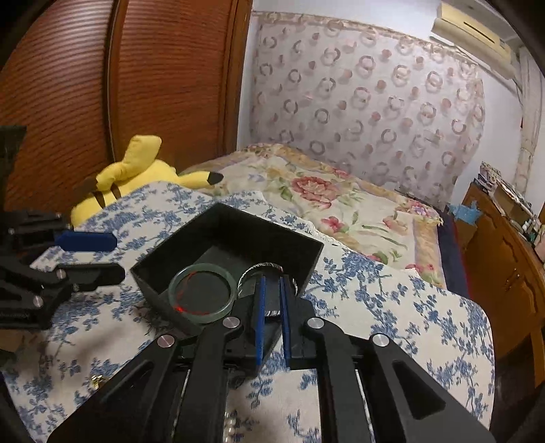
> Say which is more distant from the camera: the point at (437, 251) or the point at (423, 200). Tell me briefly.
The point at (423, 200), by depth.
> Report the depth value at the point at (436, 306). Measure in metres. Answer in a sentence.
It's 0.20 m away.
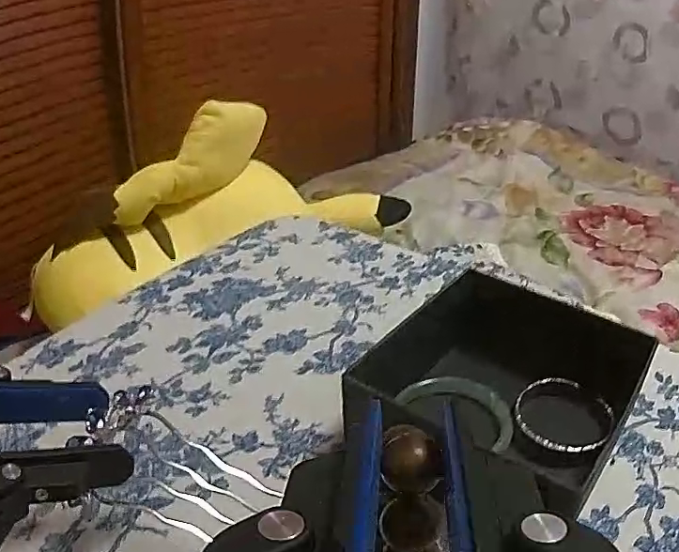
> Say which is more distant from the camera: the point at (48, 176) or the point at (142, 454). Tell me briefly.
The point at (48, 176), by depth.
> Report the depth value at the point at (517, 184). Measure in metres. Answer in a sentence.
It's 1.25 m away.
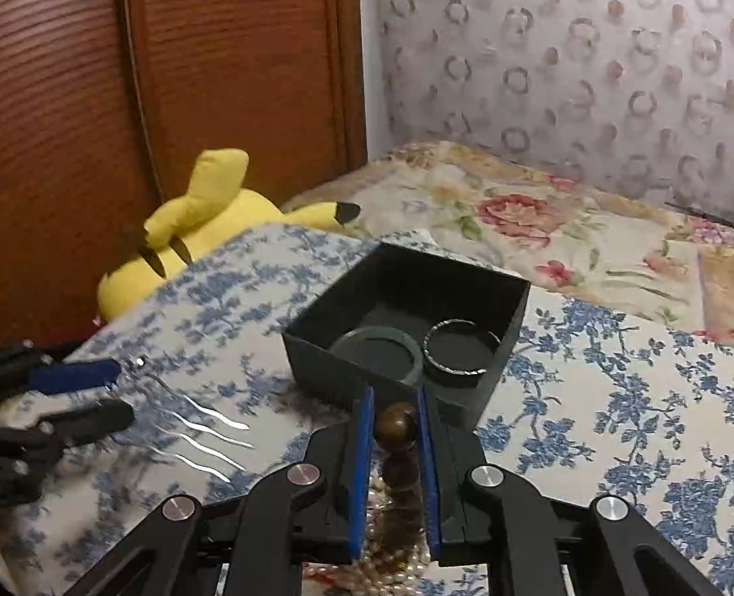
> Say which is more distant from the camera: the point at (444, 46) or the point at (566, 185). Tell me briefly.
The point at (444, 46), by depth.
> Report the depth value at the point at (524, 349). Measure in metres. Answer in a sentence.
It's 0.30 m away.
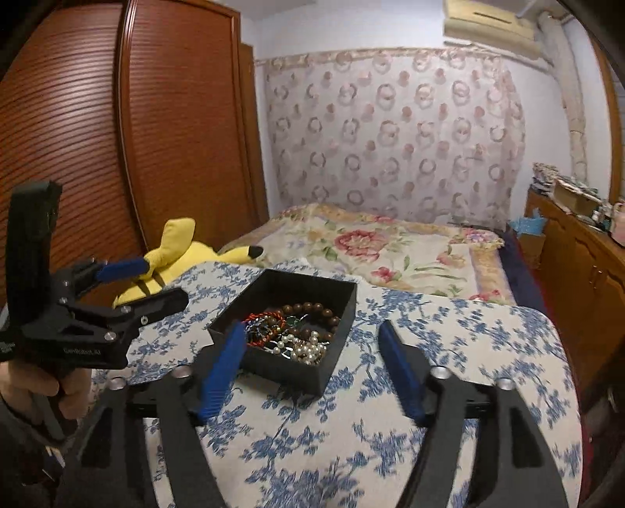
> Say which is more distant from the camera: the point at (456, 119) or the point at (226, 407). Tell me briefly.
The point at (456, 119), by depth.
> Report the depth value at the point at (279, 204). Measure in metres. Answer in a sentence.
It's 2.42 m away.
